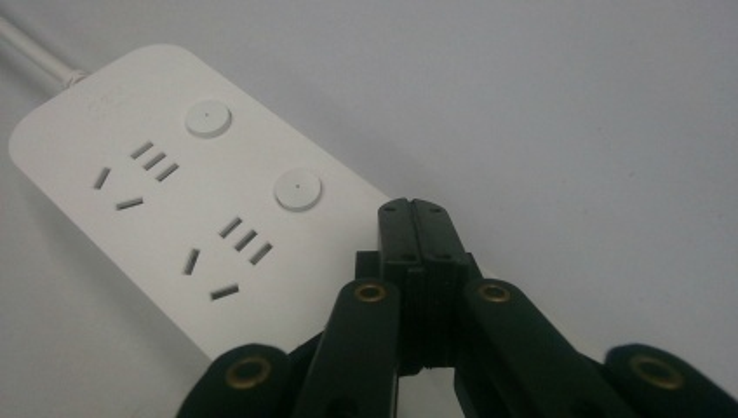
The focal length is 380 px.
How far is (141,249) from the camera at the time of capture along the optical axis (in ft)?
0.35

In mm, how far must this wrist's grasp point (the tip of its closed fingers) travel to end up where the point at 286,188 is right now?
37

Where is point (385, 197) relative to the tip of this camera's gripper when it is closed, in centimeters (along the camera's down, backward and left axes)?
(-1.0, -0.7, 0.3)

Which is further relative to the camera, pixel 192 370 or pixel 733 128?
pixel 733 128

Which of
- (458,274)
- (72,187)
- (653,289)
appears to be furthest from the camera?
(653,289)

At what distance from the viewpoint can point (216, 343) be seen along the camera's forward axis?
0.321ft

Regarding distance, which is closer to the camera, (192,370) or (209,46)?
(192,370)

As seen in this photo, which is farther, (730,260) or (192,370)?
(730,260)

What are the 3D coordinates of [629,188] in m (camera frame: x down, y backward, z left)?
(-0.009, -0.164, -0.114)

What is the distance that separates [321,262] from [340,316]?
0.05 meters

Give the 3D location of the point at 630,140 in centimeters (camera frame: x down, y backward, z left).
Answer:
(-3.2, -17.6, -12.3)

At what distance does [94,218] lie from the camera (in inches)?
4.37

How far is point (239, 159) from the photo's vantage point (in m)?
0.12

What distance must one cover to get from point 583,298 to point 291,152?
0.391 feet

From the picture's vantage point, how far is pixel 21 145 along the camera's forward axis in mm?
120

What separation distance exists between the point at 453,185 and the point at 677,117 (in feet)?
0.40

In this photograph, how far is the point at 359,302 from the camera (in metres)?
0.07

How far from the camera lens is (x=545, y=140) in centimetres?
17.3

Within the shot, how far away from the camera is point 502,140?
0.562 feet

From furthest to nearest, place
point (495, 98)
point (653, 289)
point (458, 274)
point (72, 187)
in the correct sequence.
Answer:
point (495, 98)
point (653, 289)
point (72, 187)
point (458, 274)

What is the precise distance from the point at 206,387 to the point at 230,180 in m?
0.08

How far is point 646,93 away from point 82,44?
280 mm

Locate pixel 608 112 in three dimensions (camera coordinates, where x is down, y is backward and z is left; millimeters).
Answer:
(-47, -182, -116)

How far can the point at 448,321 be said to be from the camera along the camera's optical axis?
0.07 meters

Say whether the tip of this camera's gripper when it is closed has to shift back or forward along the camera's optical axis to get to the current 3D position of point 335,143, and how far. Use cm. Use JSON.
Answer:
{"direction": "forward", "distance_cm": 5.3}

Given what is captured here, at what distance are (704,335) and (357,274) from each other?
0.456 feet

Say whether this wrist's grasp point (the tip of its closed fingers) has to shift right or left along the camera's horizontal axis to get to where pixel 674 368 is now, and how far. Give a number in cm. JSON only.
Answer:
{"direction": "right", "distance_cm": 3.4}
